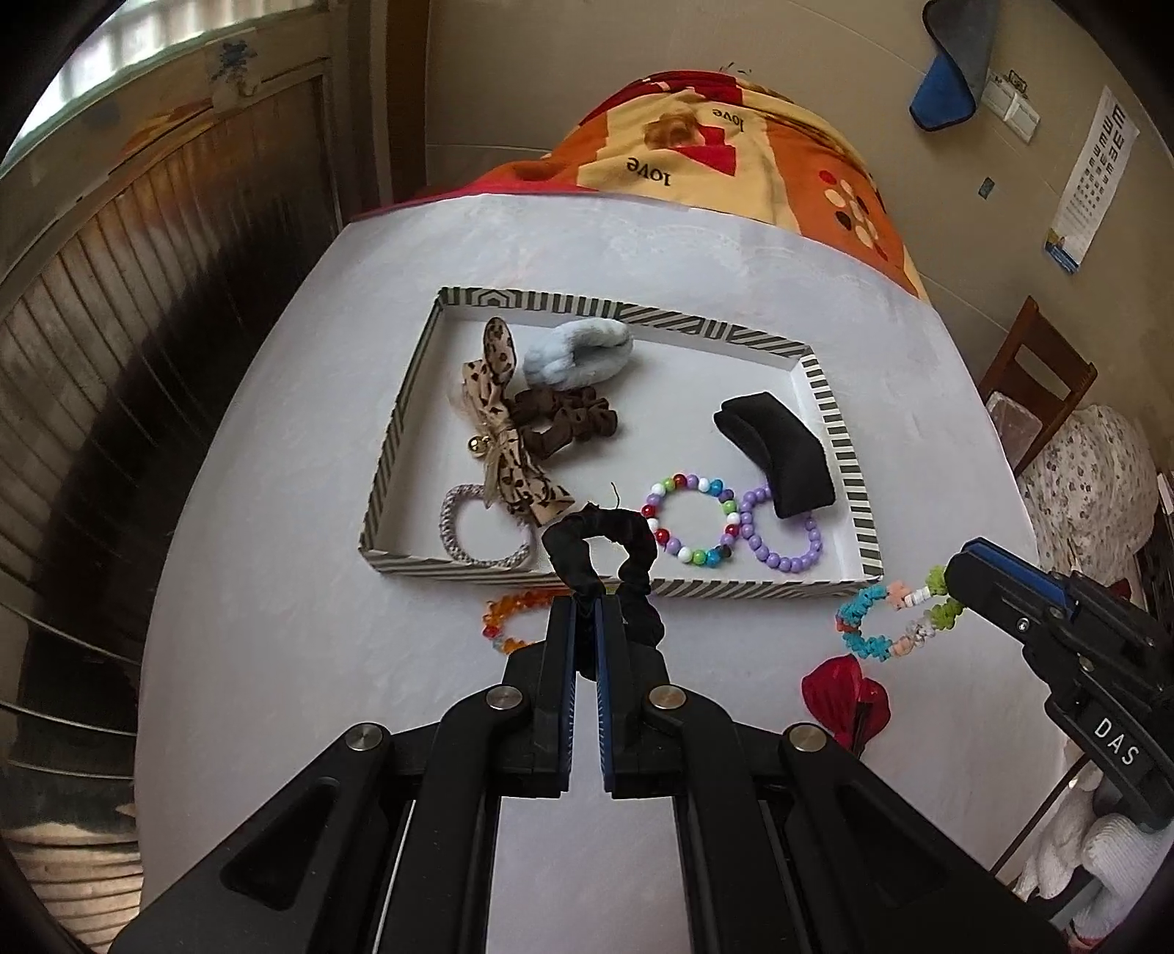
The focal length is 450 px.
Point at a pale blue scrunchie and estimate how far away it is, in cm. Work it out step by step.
Position in the image: (580, 352)
Edge pixels: (571, 321), (583, 386)
Apparent size = sqrt((583 - 571)^2 + (386 - 321)^2) = 66 px
Real size: about 4.6 cm
Depth = focal length * real size / apparent size = 450 * 4.6 / 66 = 31.4 cm
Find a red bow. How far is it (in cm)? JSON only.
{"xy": [850, 704], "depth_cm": 23.1}
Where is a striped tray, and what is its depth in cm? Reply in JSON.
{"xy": [723, 359], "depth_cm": 37.7}
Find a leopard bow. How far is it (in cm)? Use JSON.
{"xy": [515, 478], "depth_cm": 26.5}
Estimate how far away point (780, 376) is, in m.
0.38
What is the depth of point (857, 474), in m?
0.30
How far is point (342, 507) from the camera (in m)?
0.26
